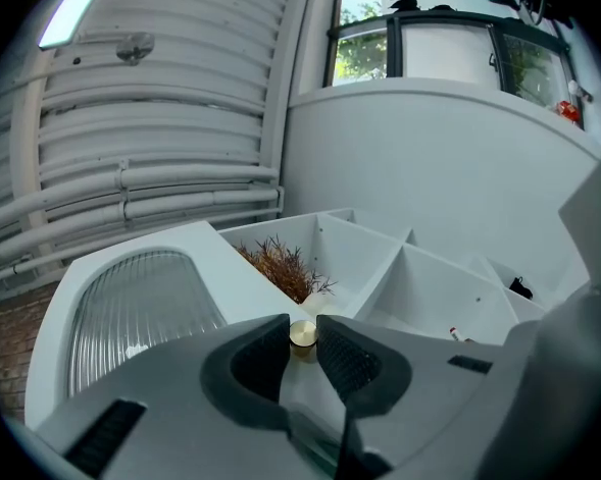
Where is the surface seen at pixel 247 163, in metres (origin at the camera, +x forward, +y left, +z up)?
(1.307, 0.494, 0.713)

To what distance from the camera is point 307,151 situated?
1105mm

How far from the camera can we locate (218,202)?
852 millimetres

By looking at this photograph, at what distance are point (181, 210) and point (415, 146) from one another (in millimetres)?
1317

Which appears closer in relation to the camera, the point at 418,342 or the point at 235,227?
the point at 418,342

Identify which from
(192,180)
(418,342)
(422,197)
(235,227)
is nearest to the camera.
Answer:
(418,342)

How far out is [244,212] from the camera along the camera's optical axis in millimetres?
1048

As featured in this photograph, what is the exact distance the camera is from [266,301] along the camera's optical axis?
0.480 ft

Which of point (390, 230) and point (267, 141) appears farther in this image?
point (267, 141)

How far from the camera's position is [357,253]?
0.499 metres

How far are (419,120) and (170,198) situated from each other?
136.7 centimetres

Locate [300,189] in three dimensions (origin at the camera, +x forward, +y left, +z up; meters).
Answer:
(1.239, 0.000, 0.424)

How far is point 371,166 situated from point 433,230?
48.8cm

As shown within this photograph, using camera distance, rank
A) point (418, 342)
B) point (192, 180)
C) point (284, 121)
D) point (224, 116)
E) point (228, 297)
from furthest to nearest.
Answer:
point (284, 121) → point (224, 116) → point (192, 180) → point (228, 297) → point (418, 342)

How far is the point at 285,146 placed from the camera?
1.261 metres

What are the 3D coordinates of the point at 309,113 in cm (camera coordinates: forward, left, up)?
(100.4, -7.1, 99.2)

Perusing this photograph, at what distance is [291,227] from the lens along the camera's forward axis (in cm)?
50.0

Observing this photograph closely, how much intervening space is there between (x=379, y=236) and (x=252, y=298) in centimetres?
41.7

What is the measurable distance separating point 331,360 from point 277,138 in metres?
1.487

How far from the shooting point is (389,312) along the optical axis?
0.449 m

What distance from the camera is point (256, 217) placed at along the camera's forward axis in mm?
1304

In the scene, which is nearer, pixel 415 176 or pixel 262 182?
pixel 415 176

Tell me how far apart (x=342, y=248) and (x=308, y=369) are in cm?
46.4
